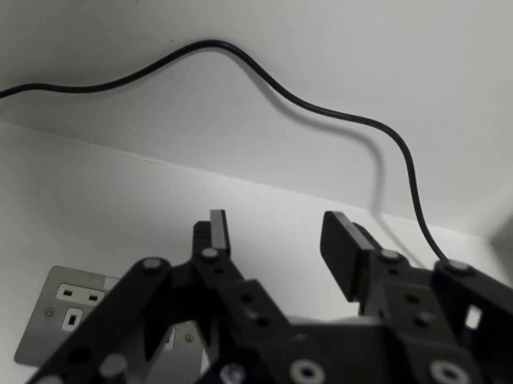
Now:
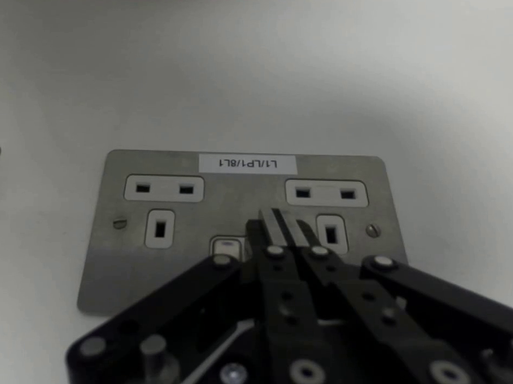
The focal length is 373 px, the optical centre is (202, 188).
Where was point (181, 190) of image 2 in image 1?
[90, 297]
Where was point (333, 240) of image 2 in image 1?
[168, 340]
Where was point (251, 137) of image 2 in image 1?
hidden
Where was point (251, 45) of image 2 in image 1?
[154, 212]
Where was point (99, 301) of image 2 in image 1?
[30, 357]
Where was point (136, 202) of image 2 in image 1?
[61, 301]
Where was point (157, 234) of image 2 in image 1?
[69, 322]
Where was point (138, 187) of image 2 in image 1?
[65, 292]
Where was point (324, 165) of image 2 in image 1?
hidden
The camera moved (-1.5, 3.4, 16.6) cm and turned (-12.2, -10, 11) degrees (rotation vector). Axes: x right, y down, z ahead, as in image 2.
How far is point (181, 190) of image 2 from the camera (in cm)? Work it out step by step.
Match in image 1: (90, 297)
Lens distortion: small
With the camera's turn undone = (90, 297) rotated by (12.2, 10, -11) degrees = (175, 225)
Shift in y = 225 − 190 = 35 px
Pixels from centre = 225 − 188 = 37 px
Depth = (focal length × move down − pixels from centre × move ahead) ÷ shift = (373 × 3.4 − 37 × 16.6) ÷ 35 = (1268.2 − 614.2) ÷ 35 = 654 ÷ 35 = 18.7 cm
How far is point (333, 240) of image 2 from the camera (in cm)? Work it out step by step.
Match in image 1: (168, 340)
Lens distortion: small
With the camera's turn undone = (168, 340) rotated by (12.2, 10, -11) degrees = (254, 252)
Shift in x = 254 − 333 = -79 px
Pixels from centre = 254 − 202 = 52 px
Depth = (focal length × move right − pixels from centre × move ahead) ÷ shift = (373 × (-1.5) − 52 × 16.6) ÷ (-79) = (-559.5 − 863.2) ÷ (-79) = -1422.7 ÷ (-79) = 18.0 cm
